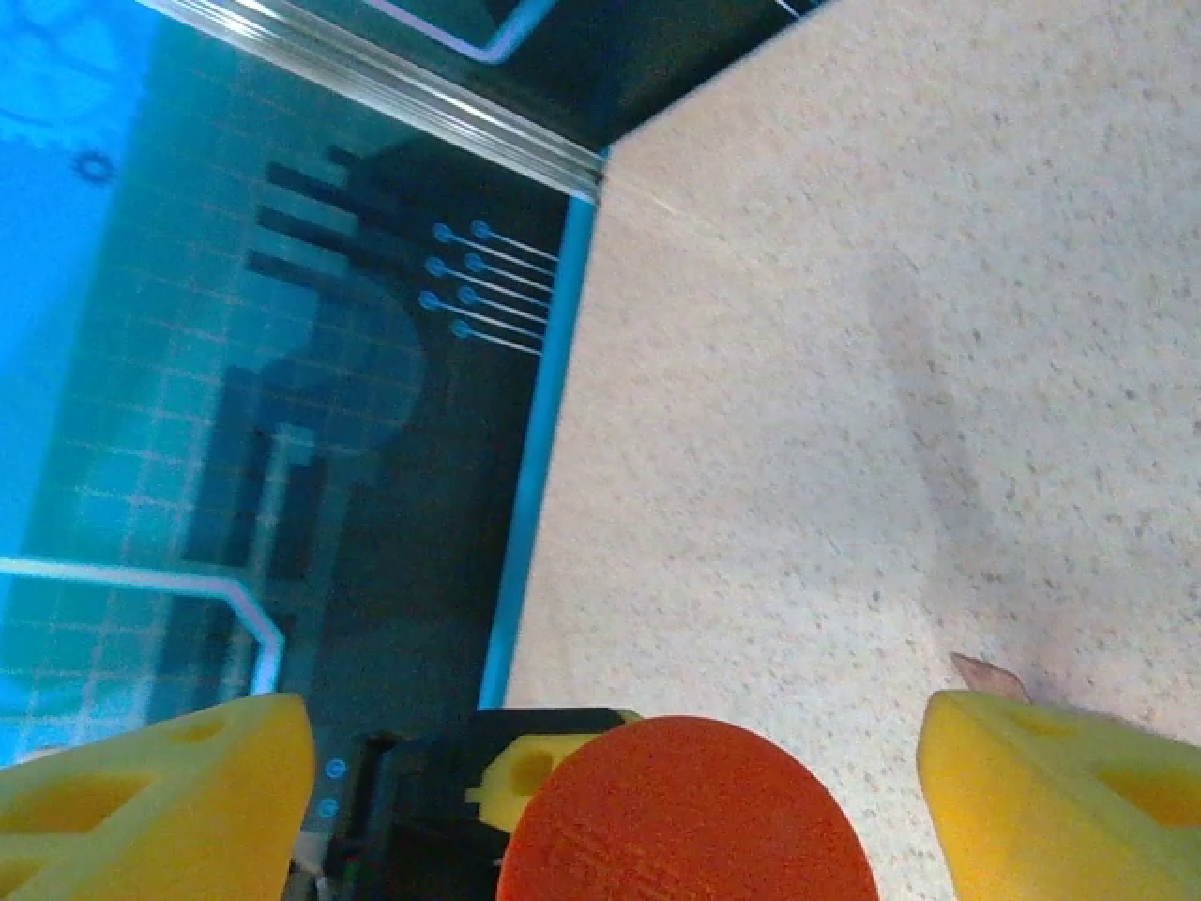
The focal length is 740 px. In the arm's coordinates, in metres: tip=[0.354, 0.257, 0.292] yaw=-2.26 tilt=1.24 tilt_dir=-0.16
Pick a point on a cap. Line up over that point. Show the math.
Cap: pixel (687, 815)
Going straight down, the gripper lands at: (717, 740)
Error right in the picture ~ -0.003 m
Error up in the picture ~ -0.009 m
Picture right, in the arm's axes = (cos(yaw), sin(yaw)) = (cos(-2.26), sin(-2.26)) = (-0.636, -0.772)
Picture up, in the arm's axes = (-sin(yaw), cos(yaw)) = (0.772, -0.636)
Move = error right * picture right + error up * picture up = -0.003 * (-0.636, -0.772) + (-0.009) * (0.772, -0.636) = (-0.005, 0.008) m
Goal = tip + move = (0.354, 0.257) + (-0.005, 0.008) = (0.349, 0.265) m
Length of the move = sqrt((-0.005)**2 + 0.008**2) = 0.009 m
Lined up before the move (within 0.02 m)? 0.009 < 0.02, so yes
